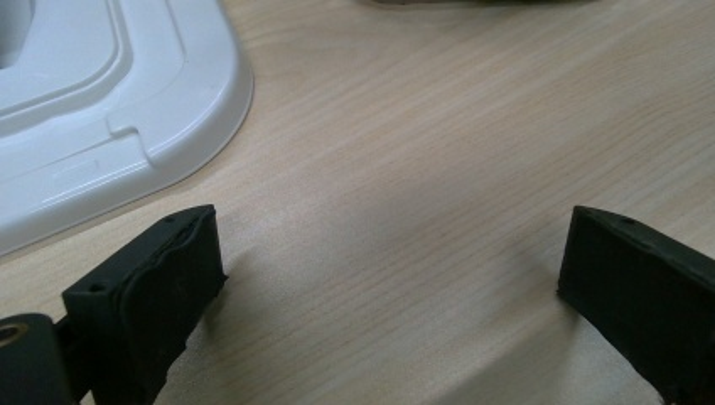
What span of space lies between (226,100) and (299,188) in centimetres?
3.6

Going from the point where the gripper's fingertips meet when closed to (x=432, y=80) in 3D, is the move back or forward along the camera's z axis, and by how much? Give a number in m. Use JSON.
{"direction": "forward", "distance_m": 0.018}

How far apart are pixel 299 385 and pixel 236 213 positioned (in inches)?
1.99

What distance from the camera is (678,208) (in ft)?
0.36

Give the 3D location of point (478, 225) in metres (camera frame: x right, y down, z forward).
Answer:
(0.035, 0.007, 0.107)

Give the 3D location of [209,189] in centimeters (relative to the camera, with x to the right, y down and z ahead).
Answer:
(-4.5, -0.4, 11.2)

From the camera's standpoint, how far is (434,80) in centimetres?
13.1

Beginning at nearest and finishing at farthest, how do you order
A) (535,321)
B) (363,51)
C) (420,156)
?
(535,321) < (420,156) < (363,51)

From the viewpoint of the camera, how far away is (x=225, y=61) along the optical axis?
0.388ft

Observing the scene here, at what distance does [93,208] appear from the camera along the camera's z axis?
10.5 cm

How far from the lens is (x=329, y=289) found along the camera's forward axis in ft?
0.32

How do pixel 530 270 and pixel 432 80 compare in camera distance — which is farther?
pixel 432 80

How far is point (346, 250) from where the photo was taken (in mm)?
103

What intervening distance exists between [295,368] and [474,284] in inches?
2.03

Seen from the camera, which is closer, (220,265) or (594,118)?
(220,265)

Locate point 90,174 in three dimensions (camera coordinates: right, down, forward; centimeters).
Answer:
(-7.5, -0.8, 10.2)

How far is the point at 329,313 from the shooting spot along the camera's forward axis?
0.10 meters

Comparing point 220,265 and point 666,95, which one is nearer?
point 220,265

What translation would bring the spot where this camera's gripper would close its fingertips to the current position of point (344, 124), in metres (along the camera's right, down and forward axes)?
(-0.014, -0.034, 0.009)

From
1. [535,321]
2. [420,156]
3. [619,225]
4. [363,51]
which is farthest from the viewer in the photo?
[363,51]

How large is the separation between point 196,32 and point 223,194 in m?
0.06

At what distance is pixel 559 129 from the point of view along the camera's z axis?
122 millimetres

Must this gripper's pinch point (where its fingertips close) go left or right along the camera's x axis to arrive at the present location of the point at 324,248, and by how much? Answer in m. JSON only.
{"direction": "left", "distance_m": 0.019}

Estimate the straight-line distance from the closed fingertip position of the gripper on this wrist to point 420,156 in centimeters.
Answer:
2.5

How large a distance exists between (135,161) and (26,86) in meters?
0.05

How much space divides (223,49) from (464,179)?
8.9 cm

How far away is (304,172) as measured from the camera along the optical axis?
0.12 m
